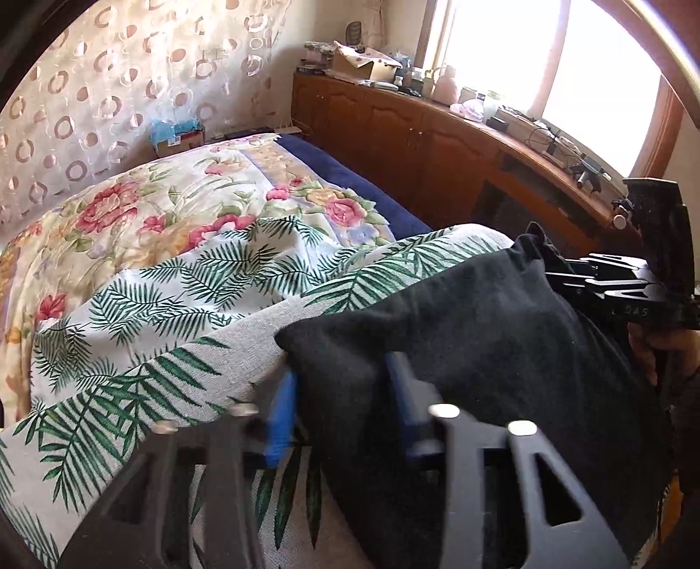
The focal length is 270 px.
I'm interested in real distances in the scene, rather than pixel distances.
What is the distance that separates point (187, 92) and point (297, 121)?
799mm

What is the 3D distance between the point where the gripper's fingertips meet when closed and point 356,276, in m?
0.056

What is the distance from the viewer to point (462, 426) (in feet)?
0.222

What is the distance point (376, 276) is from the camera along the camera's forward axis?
165 millimetres

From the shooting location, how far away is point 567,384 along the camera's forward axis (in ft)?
0.349

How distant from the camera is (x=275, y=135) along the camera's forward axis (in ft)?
3.353

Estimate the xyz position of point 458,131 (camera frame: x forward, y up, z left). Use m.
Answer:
(0.878, 0.659, -0.462)

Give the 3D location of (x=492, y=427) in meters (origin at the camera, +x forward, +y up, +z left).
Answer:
(0.068, -0.042, -0.047)

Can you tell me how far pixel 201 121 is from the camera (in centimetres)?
122.6

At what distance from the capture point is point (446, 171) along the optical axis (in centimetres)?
101.6

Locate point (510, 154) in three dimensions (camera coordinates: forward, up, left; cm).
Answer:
(77.0, 52.0, -62.1)

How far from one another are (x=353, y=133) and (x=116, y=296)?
1.362 m

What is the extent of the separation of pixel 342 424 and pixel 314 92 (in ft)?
5.923

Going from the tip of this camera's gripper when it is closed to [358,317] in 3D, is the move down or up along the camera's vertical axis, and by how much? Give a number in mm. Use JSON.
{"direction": "up", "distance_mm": 24}

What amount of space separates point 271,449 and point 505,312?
0.448 ft

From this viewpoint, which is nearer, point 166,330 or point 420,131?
point 166,330

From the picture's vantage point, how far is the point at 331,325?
118mm

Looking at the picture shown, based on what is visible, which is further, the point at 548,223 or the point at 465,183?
the point at 465,183

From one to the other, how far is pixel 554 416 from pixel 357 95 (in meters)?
1.516

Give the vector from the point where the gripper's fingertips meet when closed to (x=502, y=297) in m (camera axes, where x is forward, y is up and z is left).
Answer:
(0.013, 0.033, -0.096)

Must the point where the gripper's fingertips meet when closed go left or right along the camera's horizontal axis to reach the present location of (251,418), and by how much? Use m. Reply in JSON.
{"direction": "left", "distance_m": 0.028}

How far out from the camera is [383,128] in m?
1.138

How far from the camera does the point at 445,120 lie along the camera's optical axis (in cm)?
89.3

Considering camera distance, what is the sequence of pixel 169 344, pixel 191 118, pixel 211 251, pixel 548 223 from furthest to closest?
pixel 191 118 > pixel 548 223 > pixel 211 251 > pixel 169 344

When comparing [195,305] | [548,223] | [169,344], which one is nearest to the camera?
[169,344]

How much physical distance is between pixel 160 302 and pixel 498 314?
485mm

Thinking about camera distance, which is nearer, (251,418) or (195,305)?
(251,418)
